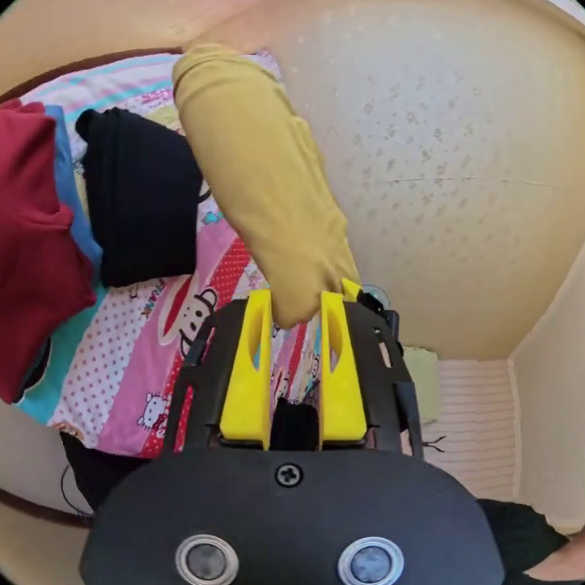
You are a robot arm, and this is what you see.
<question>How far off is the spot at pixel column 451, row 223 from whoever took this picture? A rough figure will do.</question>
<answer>Approx. 130 centimetres.</answer>
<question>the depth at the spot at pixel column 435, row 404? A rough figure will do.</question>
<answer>Approx. 210 centimetres.</answer>
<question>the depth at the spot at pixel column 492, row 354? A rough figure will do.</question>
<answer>Approx. 218 centimetres.</answer>
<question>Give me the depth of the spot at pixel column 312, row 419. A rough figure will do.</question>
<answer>Approx. 88 centimetres.</answer>
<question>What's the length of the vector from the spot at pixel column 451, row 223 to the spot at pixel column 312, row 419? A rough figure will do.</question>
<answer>Approx. 149 centimetres.</answer>
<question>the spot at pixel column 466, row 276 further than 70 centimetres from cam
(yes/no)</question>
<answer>Yes.</answer>
